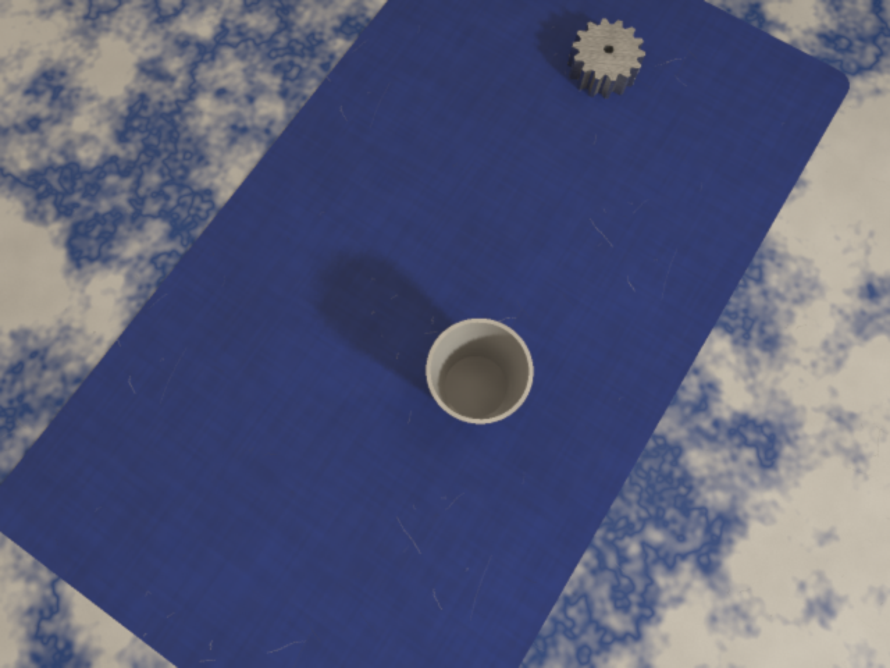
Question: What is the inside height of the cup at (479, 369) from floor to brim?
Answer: 4.7cm.

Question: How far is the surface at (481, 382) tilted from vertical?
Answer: 90°.

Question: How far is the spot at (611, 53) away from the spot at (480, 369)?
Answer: 21.5cm.

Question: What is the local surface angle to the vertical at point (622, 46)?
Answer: 90°.

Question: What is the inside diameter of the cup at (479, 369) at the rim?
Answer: 4.8cm.

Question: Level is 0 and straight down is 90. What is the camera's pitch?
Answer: 76°.

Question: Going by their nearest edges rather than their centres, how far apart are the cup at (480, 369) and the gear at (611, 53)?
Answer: 18.2cm.

